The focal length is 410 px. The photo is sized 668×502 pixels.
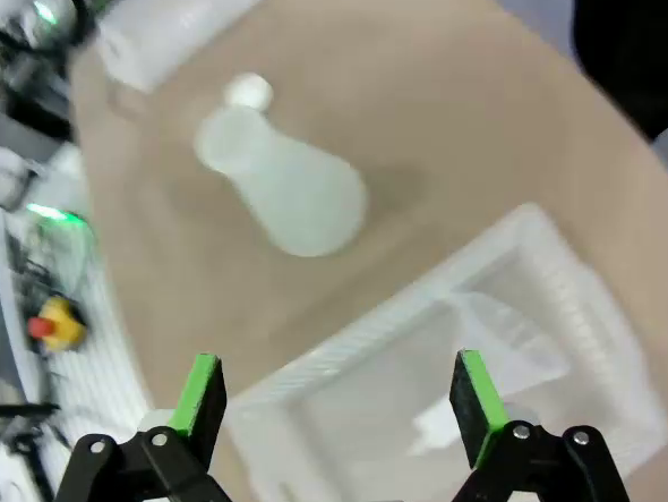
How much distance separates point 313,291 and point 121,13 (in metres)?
0.61

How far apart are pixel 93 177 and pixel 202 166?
0.23 metres

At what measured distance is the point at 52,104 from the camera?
161.3cm

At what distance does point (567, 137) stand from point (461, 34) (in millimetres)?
165

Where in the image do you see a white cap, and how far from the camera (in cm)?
(249, 88), 46.9 cm

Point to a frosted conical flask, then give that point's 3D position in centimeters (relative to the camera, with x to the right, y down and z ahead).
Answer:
[289, 190], at (-3.4, -4.5, 30.8)

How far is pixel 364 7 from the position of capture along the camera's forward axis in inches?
17.75

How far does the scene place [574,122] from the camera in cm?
34.1

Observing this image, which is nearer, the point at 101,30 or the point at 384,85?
the point at 384,85

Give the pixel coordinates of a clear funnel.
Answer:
[491, 341]

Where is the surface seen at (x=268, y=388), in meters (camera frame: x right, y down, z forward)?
(-0.051, 0.108, 0.310)

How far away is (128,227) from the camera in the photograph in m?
0.50

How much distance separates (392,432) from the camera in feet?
1.12

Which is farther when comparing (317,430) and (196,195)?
(196,195)

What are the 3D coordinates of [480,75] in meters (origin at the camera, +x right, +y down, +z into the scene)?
(0.153, -0.182, 0.382)

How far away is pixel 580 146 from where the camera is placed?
33.5 centimetres

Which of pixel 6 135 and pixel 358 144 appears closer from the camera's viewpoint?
pixel 358 144

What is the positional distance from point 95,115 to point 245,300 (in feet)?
1.52

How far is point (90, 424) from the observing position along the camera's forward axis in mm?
619

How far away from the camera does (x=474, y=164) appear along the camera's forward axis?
36.7 centimetres
